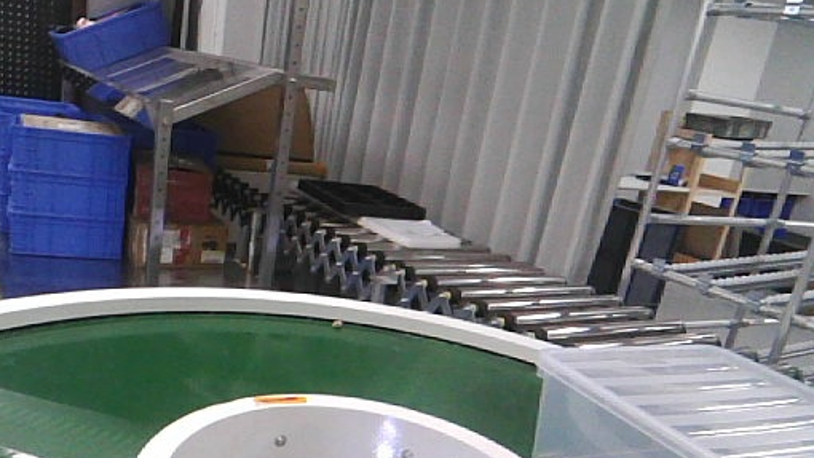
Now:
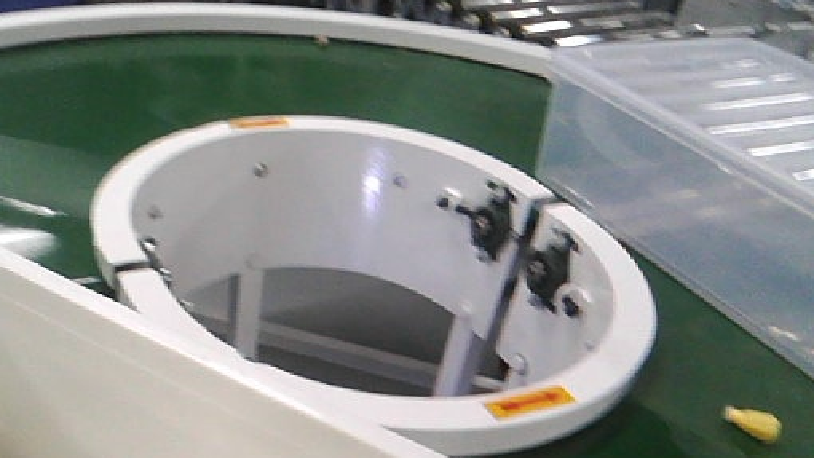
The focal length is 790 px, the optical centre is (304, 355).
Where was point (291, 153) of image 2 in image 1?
[308, 427]
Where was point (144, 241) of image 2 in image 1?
out of view
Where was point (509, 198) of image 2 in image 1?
out of view
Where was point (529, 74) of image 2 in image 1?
[522, 360]
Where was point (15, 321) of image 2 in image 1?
out of view
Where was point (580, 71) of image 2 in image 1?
[564, 371]
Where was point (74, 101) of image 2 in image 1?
[115, 371]
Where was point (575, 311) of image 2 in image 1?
out of view
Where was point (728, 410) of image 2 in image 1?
out of view
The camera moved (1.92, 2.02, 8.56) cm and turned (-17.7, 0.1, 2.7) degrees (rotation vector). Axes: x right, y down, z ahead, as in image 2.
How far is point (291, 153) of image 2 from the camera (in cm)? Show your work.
Match in image 1: (308, 427)
Lens distortion: small
Corrected for the turn = (308, 427) rotated by (17.7, -0.1, -2.7) degrees = (304, 180)
Shift in y = 180 - 153 = 27 px
Pixels from centre = 180 - 355 = -175 px
Depth = (focal length · move down - pixels from centre · move ahead) / shift = (790 · 2.02 - (-175) · 8.56) / 27 = (1595.8 - (-1498)) / 27 = 3093.8 / 27 = 114.6 cm
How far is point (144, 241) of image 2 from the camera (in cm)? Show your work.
Match in image 1: out of view, so can't triangulate
Depth by eye ≈ 87.7 cm
